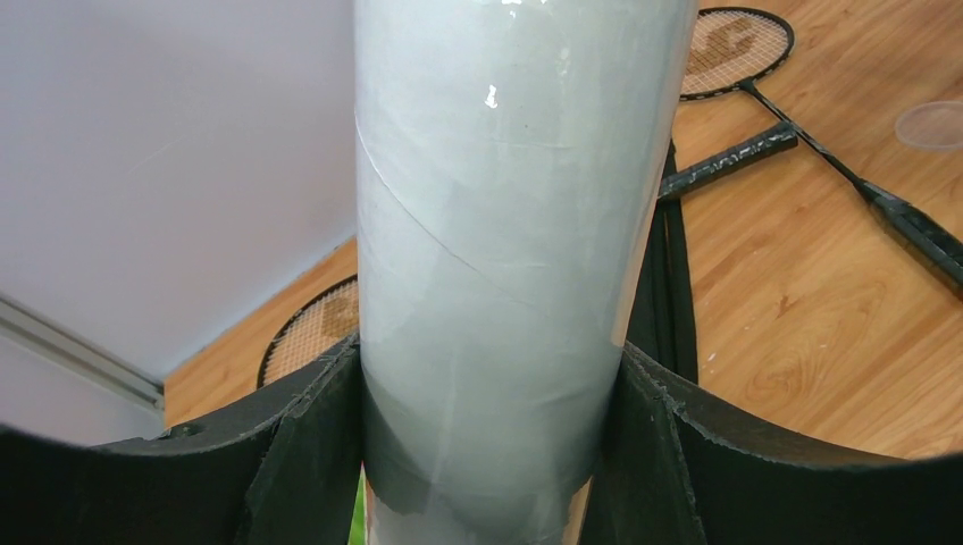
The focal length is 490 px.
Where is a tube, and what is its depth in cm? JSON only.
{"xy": [511, 227], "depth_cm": 8.0}
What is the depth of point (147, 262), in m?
0.637
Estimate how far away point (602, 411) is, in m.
0.109
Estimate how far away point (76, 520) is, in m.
0.041
